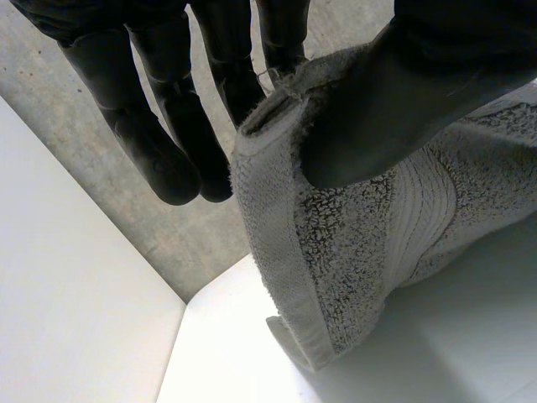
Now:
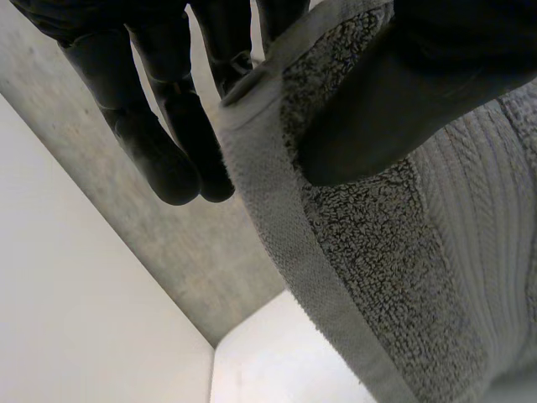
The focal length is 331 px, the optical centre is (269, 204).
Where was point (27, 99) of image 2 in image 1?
out of view
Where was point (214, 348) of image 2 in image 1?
[186, 303]
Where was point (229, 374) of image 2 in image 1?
[193, 327]
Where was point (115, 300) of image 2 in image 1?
[68, 250]
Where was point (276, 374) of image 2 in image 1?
[233, 327]
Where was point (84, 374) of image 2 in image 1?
[15, 320]
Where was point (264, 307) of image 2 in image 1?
[237, 264]
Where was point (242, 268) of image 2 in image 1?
[214, 223]
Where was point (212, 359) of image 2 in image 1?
[182, 313]
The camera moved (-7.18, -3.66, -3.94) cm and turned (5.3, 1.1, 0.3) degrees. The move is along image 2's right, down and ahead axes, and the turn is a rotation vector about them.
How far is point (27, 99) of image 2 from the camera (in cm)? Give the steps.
Same point in image 1: out of view, so can't triangulate
Depth ≈ 65.4 cm
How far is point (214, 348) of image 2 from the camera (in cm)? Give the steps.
Same point in image 1: (186, 303)
Lens distortion: small
Corrected for the turn = (186, 303) rotated by (-5.3, -1.1, -0.3) degrees = (177, 338)
Shift in x = 177 − 214 = -37 px
Pixels from centre = 177 − 269 = -92 px
Depth = (focal length × move right − pixels from centre × move ahead) / shift = (331 × (-7.18) − (-92) × (-3.94)) / (-37) = (-2376.58 − 362.48) / (-37) = -2739.06 / (-37) = 74.0 cm
